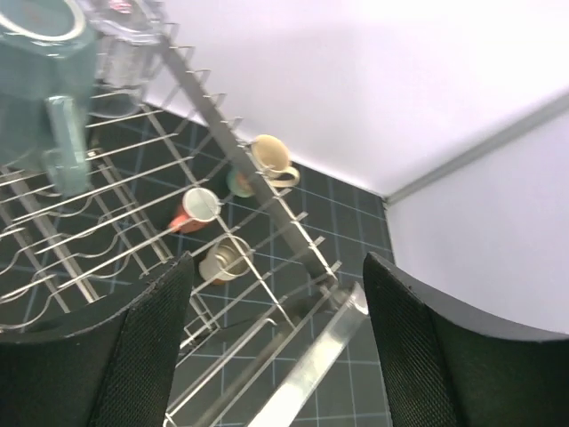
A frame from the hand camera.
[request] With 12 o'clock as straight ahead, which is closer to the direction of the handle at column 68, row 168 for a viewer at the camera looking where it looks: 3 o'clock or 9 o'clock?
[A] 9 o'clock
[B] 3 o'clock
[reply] A
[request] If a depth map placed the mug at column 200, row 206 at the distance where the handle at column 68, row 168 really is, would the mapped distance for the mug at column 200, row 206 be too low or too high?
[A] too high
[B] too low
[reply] B
